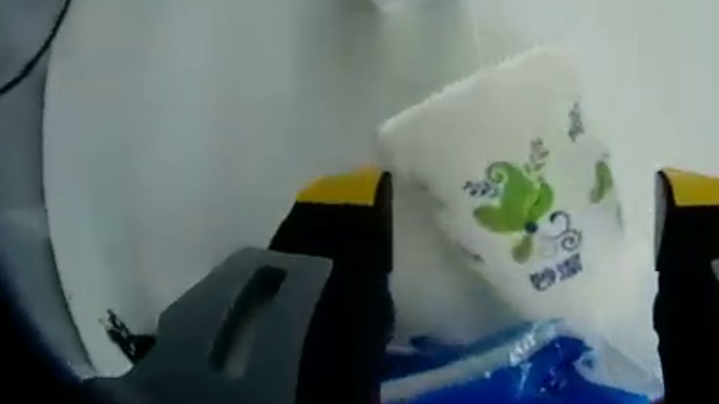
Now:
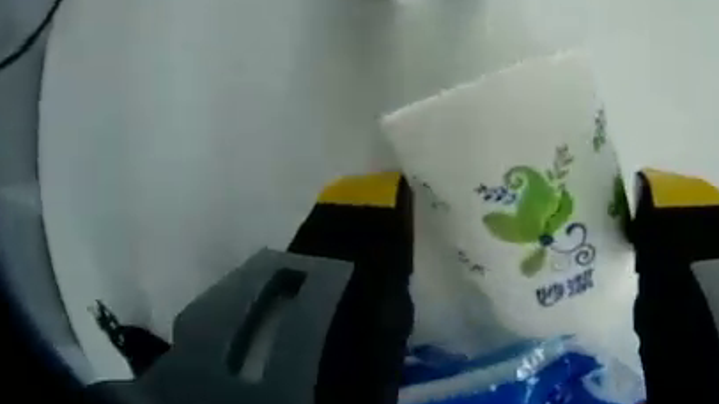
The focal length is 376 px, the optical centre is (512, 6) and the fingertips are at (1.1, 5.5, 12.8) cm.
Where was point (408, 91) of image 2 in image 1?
[397, 94]
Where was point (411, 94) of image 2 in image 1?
[401, 98]
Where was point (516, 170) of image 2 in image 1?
[496, 165]
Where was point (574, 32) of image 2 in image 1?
[557, 31]
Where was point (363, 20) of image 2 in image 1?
[350, 28]
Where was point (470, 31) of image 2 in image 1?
[452, 34]
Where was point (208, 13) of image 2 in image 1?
[203, 27]
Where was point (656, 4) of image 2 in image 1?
[632, 2]
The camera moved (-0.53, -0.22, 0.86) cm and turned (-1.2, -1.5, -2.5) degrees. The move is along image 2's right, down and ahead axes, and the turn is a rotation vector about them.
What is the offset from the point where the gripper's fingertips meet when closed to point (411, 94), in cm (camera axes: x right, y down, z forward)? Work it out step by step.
Match in image 1: (401, 98)
Lens distortion: small
Without the rotation = (401, 98) rotated by (1.2, 1.5, 2.5) degrees = (408, 84)
Disparity in y = 84 − 94 = -10 px
Pixels from centre = 84 − 6 = 78 px
Depth = (focal length × move down − pixels from centre × move ahead) ÷ disparity = (376 × (-0.22) − 78 × 0.86) ÷ (-10) = (-82.72 − 67.08) ÷ (-10) = -149.8 ÷ (-10) = 15.0 cm
Right of the camera ≈ -4.2 cm
Down from the camera ≈ 3.7 cm
From the fingertips = (right, down, depth) − fingertips = (-4.2, 3.7, 15.0) − (1.1, 5.5, 12.8) = (-5.3, -1.8, 2.2) cm
If I closed now, would that point be between the fingertips? no
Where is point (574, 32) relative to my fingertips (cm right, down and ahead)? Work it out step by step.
Match in image 1: (557, 31)
Lens distortion: too large to triangulate
Depth ≈ 16.8 cm
Right of the camera = (x − centre x) × depth ÷ focal length = (574 − 512) × 16.8 ÷ 376 = 2.8 cm
Down from the camera = (y − centre y) × depth ÷ focal length = (32 − 6) × 16.8 ÷ 376 = 1.2 cm
From the fingertips = (right, down, depth) − fingertips = (2.8, 1.2, 16.8) − (1.1, 5.5, 12.8) = (1.7, -4.3, 4.0) cm
If I closed now, would that point be between the fingertips? no
